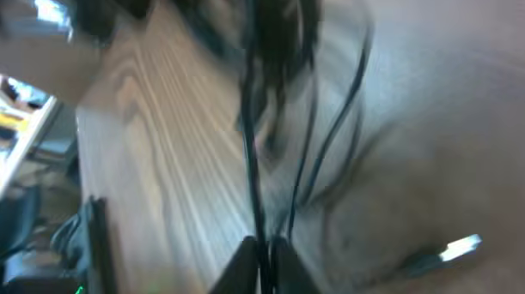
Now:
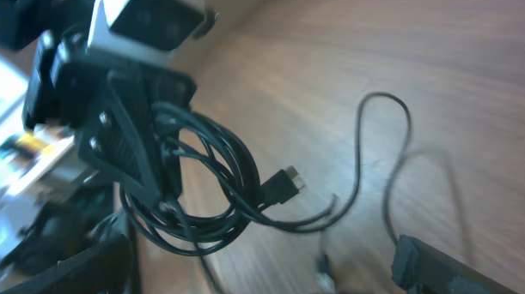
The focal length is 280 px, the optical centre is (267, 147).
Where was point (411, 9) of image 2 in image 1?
out of view
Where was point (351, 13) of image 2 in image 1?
out of view
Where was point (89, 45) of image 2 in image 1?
out of view
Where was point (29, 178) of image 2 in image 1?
[15, 159]
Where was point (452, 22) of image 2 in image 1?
out of view
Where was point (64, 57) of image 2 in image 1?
out of view
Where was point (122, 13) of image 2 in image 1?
out of view
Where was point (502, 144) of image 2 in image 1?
out of view
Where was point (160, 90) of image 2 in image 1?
out of view
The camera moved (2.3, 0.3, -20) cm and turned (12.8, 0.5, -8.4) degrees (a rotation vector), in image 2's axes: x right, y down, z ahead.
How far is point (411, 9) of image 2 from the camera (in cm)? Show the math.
Match in image 1: out of view, so can't triangulate
Estimated depth: about 42.7 cm
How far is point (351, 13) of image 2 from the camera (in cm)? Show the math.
Match in image 1: out of view, so can't triangulate
Estimated depth: about 52.0 cm
